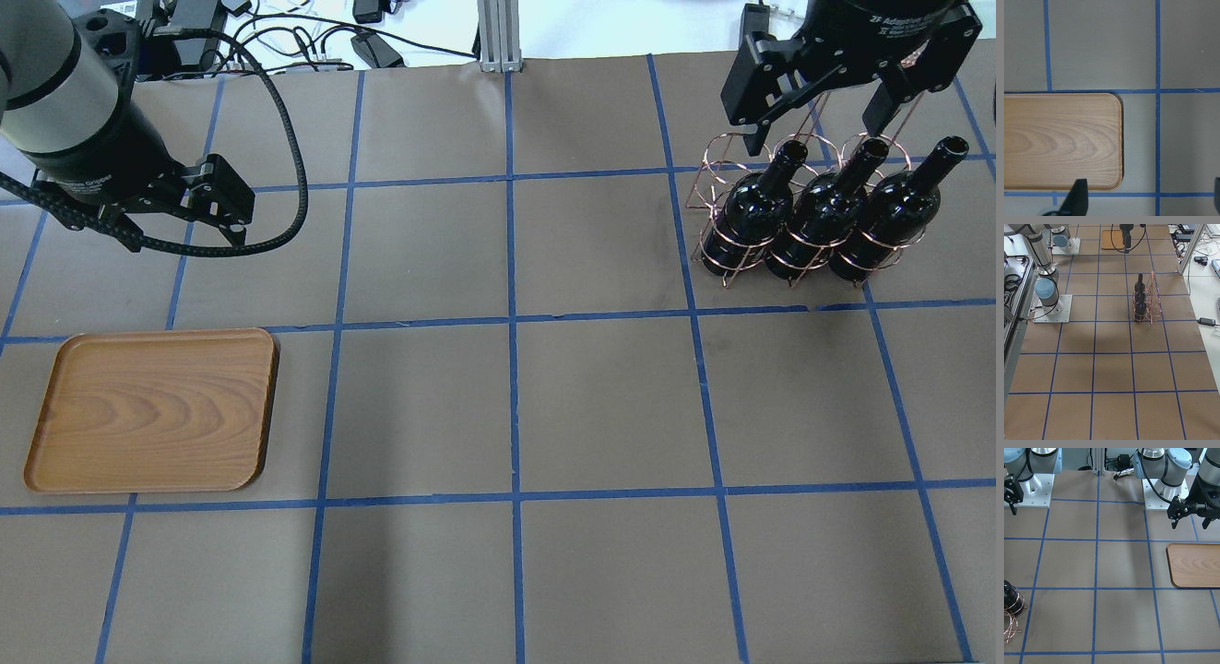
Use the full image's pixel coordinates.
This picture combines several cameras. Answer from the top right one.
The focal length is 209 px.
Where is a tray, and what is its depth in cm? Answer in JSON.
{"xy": [1056, 142], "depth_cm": 48.1}
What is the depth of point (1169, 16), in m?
0.45
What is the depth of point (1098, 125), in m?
0.47
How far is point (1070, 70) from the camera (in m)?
0.47
